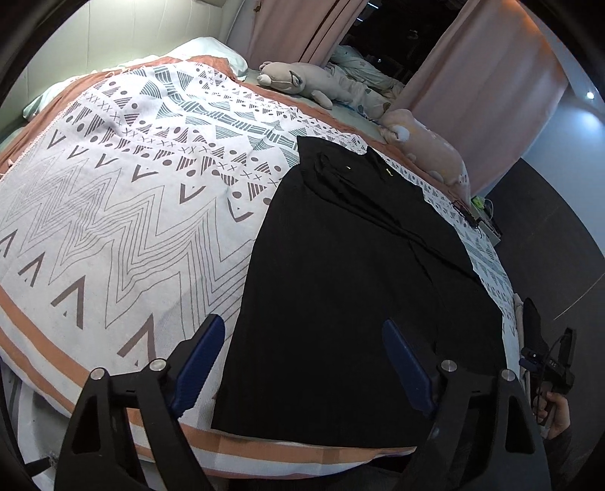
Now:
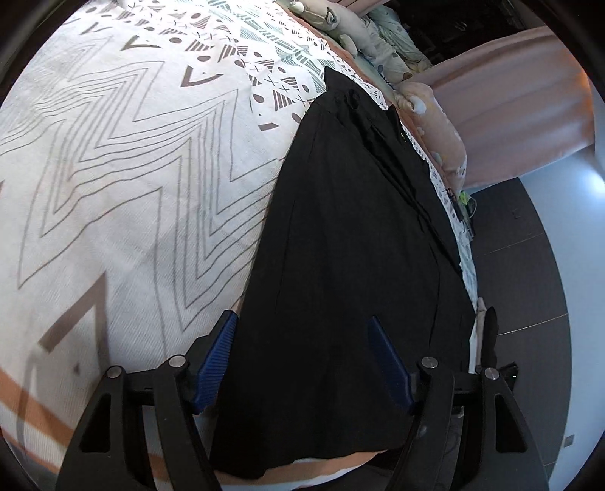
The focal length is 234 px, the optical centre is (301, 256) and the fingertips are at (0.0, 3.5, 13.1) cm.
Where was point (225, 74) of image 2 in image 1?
[207, 185]
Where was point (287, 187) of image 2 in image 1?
[260, 258]
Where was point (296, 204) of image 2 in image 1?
[267, 267]
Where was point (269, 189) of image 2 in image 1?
[248, 261]
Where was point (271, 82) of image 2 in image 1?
[246, 176]
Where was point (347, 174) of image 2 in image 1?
[312, 234]
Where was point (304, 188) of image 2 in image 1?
[272, 255]
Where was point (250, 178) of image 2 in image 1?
[233, 257]
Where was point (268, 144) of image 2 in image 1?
[244, 231]
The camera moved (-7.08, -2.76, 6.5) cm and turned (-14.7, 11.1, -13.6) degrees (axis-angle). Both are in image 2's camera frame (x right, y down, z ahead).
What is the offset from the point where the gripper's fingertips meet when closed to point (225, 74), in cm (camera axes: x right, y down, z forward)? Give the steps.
Match in image 1: (207, 185)
Lens distortion: too large to triangulate
Estimated depth ~ 15.2 cm
Right of the camera ~ -6.7 cm
Down from the camera ~ -16.1 cm
From the fingertips = (right, down, depth) - fingertips = (-6.7, -16.1, 15.2) - (0.0, 3.5, 13.1) = (-6.7, -19.6, 2.1) cm
Between the fingers? no
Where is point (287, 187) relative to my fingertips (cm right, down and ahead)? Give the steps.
Match in image 1: (260, 258)
Lens distortion: small
Without the rotation = (260, 258) rotated by (14.7, -11.1, 13.6) degrees = (217, 179)
Parallax in x = 217 - 287 = -70 px
Pixels from centre = 217 - 301 = -84 px
Depth = (focal length * move right - pixels from centre * move ahead) / parallax = (234 * (-7.08) - (-84) * 6.5) / (-70) = (-1656.72 - (-546)) / (-70) = -1110.72 / (-70) = 15.9 cm
Right of the camera ~ -0.9 cm
Down from the camera ~ -4.9 cm
From the fingertips = (right, down, depth) - fingertips = (-0.9, -4.9, 15.9) - (0.0, 3.5, 13.1) = (-0.9, -8.4, 2.8) cm
Between the fingers? no
